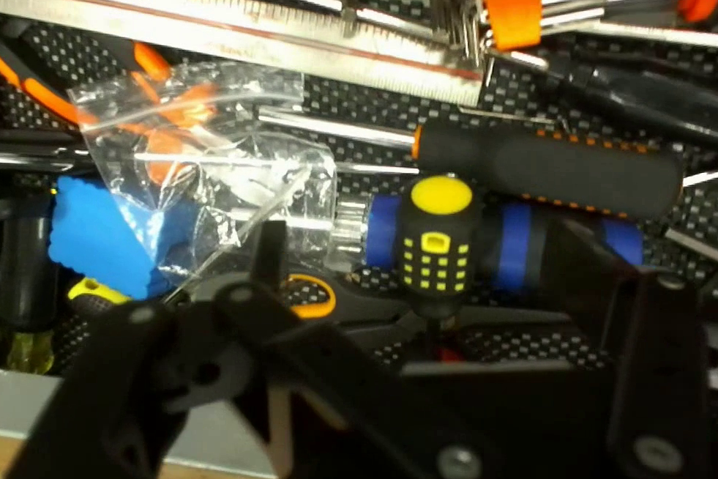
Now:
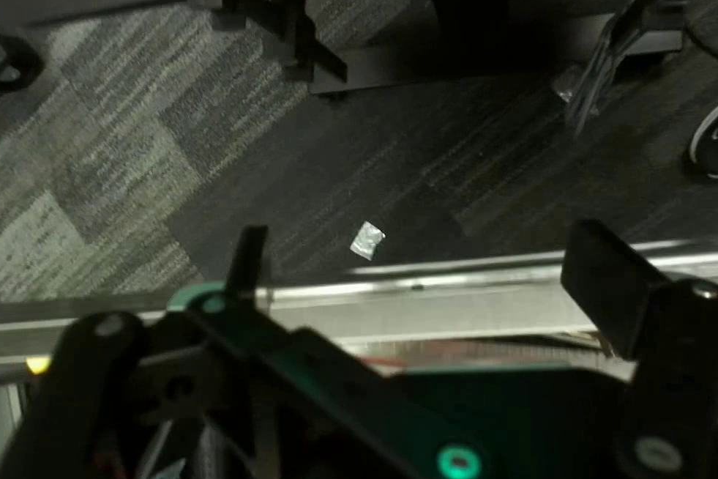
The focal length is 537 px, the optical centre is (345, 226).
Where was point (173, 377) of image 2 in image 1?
on the gripper
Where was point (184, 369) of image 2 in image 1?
on the gripper
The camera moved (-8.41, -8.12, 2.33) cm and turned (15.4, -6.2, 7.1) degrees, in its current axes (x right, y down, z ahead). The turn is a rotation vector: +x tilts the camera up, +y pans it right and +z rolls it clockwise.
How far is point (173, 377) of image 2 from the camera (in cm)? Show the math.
In image 1: it moves with the camera, so can't triangulate
Depth by eye ~ 9.8 cm
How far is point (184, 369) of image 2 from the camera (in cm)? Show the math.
In image 1: it moves with the camera, so can't triangulate
Depth by eye ~ 9.8 cm
